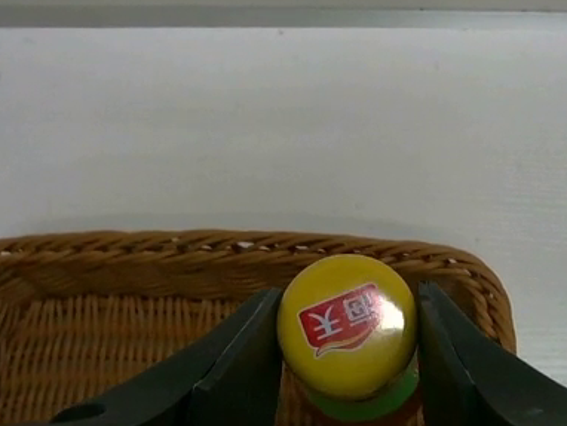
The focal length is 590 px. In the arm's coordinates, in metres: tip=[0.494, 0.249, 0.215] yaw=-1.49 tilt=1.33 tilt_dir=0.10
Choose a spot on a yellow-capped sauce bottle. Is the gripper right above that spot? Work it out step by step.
Yellow-capped sauce bottle: pixel (348, 307)
Where the gripper would land: (349, 299)
Offset right in the picture ≈ 0.000 m
Offset up in the picture ≈ -0.007 m
Picture right, in the arm's axes = (cos(yaw), sin(yaw)) = (cos(-1.49), sin(-1.49)) = (0.081, -0.997)
Picture up, in the arm's axes = (-sin(yaw), cos(yaw)) = (0.997, 0.081)
Move = offset right · picture right + offset up · picture up = 0.000 · (0.081, -0.997) + (-0.007) · (0.997, 0.081) = (-0.007, -0.001) m
Target = tip + move = (0.494, 0.249) + (-0.007, -0.001) = (0.487, 0.248) m
Length of the move = √((-0.007)² + (-0.001)²) = 0.007 m
Lined up (within 0.02 m)? 0.007 < 0.02, so yes
